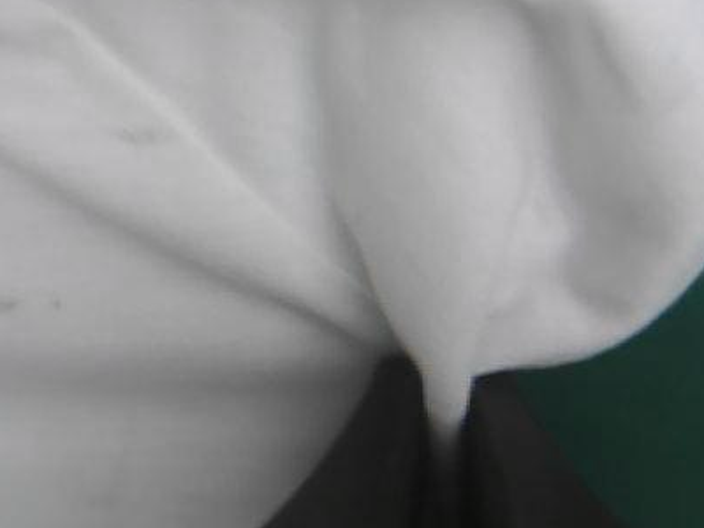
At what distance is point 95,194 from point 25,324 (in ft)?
0.07

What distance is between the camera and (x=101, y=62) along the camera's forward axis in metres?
0.10

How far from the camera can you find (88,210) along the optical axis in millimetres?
109

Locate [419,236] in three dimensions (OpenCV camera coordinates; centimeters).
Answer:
(0.8, -0.3, 10.4)

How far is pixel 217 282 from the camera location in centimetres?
11.1

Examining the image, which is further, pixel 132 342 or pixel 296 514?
pixel 132 342

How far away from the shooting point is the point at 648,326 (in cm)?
10.5

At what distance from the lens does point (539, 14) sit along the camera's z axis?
0.300 feet

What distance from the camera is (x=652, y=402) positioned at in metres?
0.11

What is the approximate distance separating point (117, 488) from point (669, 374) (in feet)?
0.25

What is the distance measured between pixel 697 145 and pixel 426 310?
0.04m

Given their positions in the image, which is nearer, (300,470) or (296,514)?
(296,514)

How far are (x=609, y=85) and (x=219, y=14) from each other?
0.04 metres

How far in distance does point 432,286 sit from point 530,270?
0.01m

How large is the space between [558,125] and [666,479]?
0.165 ft

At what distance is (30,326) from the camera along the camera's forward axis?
0.12 metres

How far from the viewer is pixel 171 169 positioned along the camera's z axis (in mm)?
105

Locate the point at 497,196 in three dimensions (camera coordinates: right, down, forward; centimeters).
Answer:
(1.7, -0.8, 10.0)

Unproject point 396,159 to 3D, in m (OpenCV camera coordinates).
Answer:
(0.005, -0.012, 0.101)

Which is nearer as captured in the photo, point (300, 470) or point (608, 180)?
point (608, 180)

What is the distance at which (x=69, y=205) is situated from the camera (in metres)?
0.11
